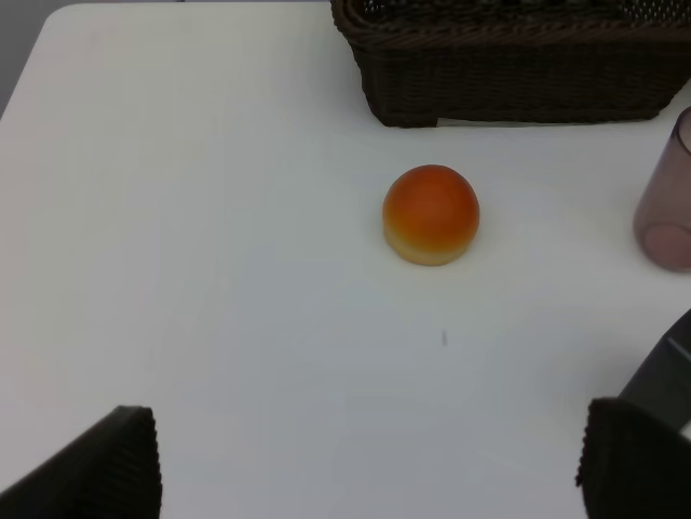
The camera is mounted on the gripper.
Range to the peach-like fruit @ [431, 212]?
Measured from the camera, the peach-like fruit @ [431, 212] is 42.3 cm away.
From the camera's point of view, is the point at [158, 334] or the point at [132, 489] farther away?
Between the point at [132, 489] and the point at [158, 334], the more distant from the lens is the point at [158, 334].
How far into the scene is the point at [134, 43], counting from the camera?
The estimated depth of the point at [134, 43] from the camera is 58.4 cm.
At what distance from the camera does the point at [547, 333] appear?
The point at [547, 333] appears at a camera distance of 42.4 cm.
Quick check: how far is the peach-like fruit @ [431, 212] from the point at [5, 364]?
The 3D distance between the peach-like fruit @ [431, 212] and the point at [5, 364] comes to 28.1 cm.
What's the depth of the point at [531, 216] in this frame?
The z-distance from the camera to the point at [531, 216] is 47.8 cm.
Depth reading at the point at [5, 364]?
Looking through the camera, the point at [5, 364] is about 40.6 cm away.
